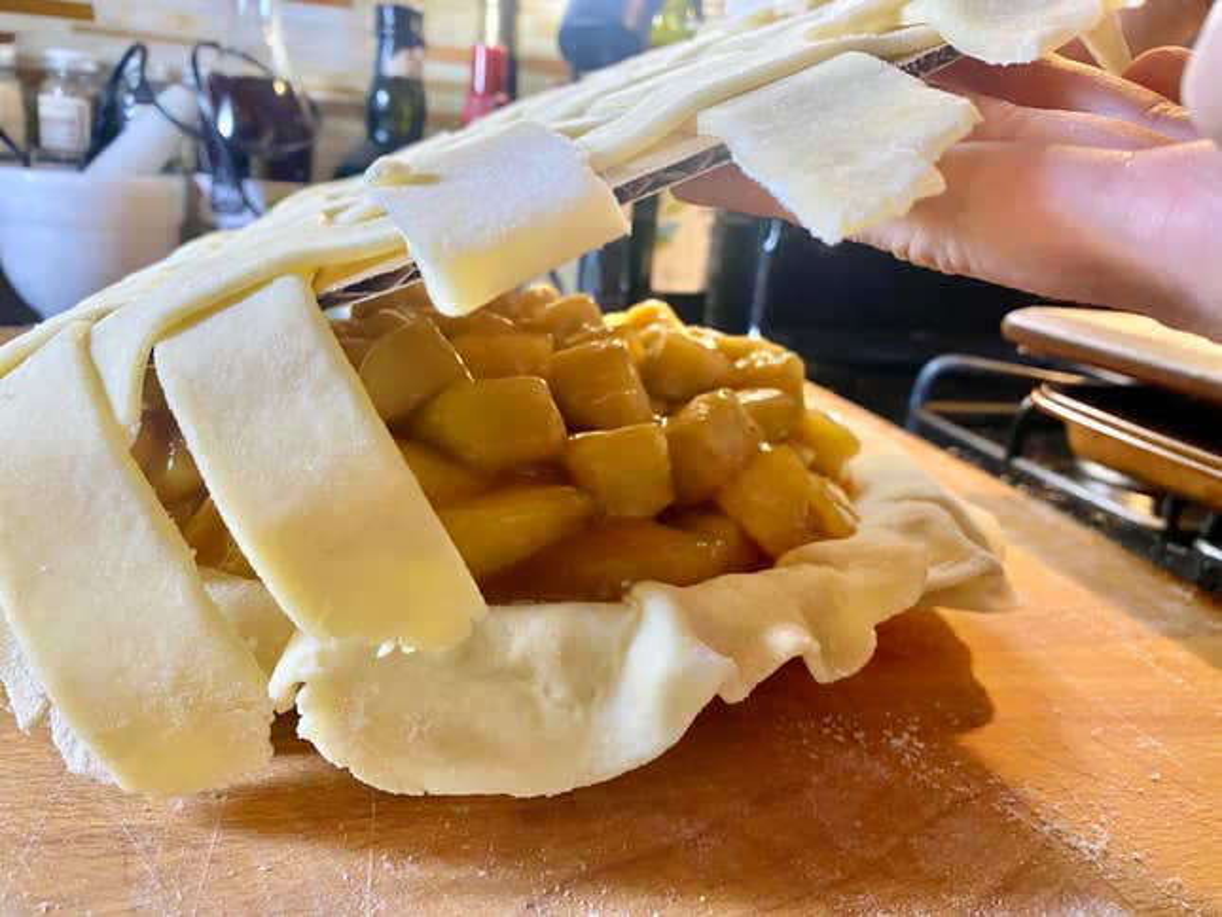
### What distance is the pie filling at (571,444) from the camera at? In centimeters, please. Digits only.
53.3

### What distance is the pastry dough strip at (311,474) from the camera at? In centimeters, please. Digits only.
44.2

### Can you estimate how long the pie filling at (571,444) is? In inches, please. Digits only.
8.9

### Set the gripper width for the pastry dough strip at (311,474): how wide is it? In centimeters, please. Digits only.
4.8

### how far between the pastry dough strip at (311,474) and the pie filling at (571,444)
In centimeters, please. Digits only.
11.3

